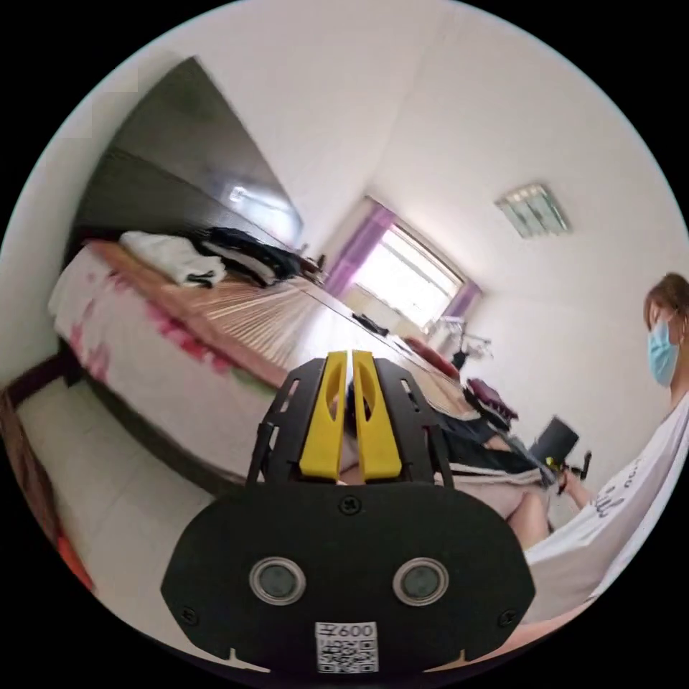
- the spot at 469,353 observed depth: 3.94 m
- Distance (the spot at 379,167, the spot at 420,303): 3.99 m
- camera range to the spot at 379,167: 3.42 m
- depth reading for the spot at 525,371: 3.16 m
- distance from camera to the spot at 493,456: 0.75 m
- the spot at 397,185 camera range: 3.69 m
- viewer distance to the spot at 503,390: 3.45 m
